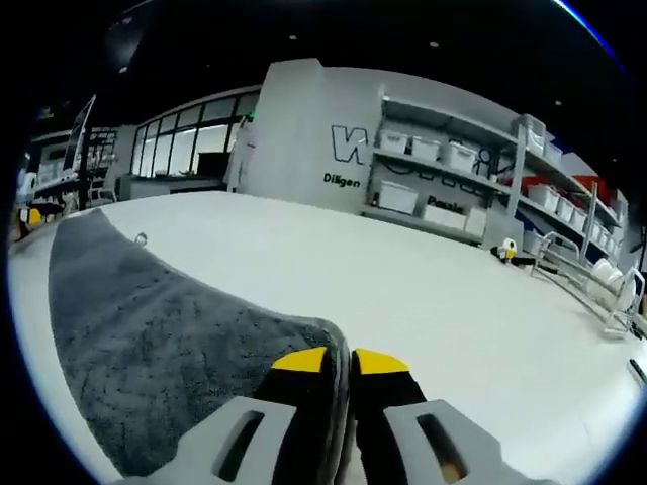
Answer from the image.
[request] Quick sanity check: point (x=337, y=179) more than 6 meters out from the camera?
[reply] no
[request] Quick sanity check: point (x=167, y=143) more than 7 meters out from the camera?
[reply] no
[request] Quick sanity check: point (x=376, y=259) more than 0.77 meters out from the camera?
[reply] no
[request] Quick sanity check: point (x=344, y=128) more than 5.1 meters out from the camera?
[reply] no
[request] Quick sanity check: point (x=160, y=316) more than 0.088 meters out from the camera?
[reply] yes
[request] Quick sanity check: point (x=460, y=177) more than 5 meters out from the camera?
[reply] no
